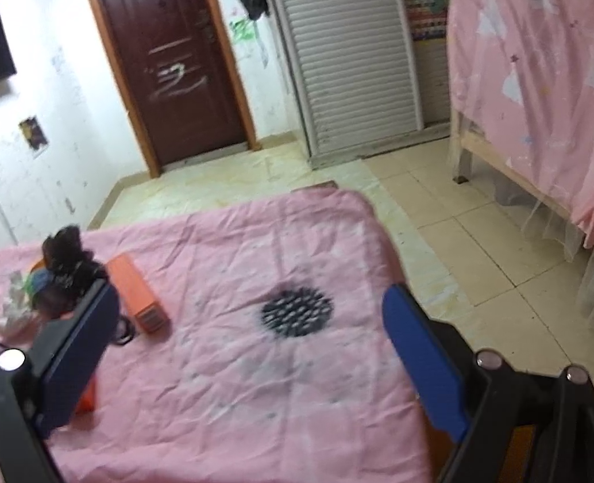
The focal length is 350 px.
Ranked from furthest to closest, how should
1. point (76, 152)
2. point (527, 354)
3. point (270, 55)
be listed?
1. point (270, 55)
2. point (76, 152)
3. point (527, 354)

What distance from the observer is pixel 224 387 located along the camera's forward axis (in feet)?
0.673

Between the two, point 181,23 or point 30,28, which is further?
point 181,23

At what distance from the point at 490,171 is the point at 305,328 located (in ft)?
5.419

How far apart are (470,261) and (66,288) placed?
1.322m

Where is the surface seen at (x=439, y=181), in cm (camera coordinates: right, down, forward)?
(76.0, -29.4, 174.4)

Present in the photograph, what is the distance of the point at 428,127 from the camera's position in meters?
2.097

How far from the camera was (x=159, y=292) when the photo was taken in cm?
29.1

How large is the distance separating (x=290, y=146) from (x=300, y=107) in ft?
2.005

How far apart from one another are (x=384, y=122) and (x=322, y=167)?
482mm

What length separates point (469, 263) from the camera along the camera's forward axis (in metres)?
1.252

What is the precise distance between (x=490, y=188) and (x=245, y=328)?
166.4 cm

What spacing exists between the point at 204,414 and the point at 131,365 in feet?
0.250

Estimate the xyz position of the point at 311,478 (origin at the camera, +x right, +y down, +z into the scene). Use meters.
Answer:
(0.011, 0.118, 0.148)

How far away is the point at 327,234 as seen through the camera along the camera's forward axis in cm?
31.3

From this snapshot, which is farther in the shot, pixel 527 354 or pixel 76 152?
pixel 76 152

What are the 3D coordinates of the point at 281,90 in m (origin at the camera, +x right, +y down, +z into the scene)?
(-0.097, -1.080, 2.386)

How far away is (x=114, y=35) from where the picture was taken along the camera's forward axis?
1.999 m

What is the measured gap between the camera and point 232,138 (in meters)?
2.617

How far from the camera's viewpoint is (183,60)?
7.348ft

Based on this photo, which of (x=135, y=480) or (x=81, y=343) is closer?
(x=81, y=343)

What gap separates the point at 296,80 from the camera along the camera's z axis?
5.949 feet

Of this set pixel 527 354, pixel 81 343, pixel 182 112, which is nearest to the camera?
pixel 81 343
